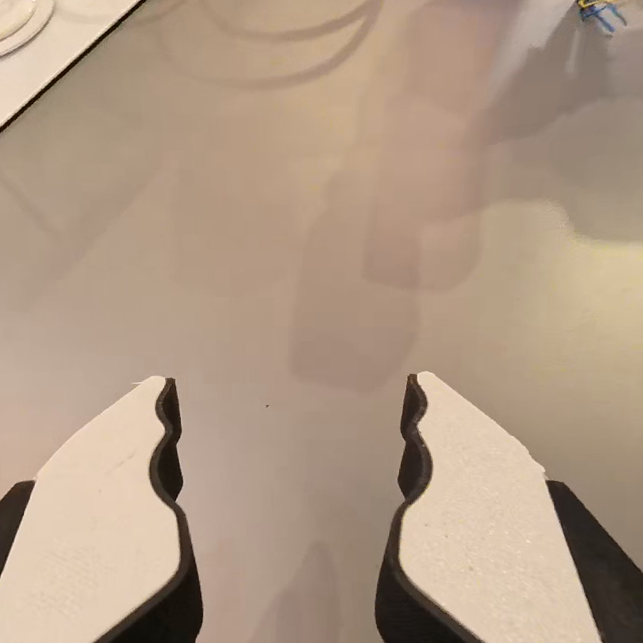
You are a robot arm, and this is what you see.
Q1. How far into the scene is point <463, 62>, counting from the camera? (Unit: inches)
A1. 12.0in

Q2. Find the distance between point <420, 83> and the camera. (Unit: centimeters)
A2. 30.1cm

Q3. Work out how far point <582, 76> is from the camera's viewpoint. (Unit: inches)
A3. 11.3in

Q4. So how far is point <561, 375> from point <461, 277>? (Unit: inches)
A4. 2.4in

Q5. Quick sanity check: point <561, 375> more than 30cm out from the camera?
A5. nope

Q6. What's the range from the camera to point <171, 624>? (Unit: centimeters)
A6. 6.2cm

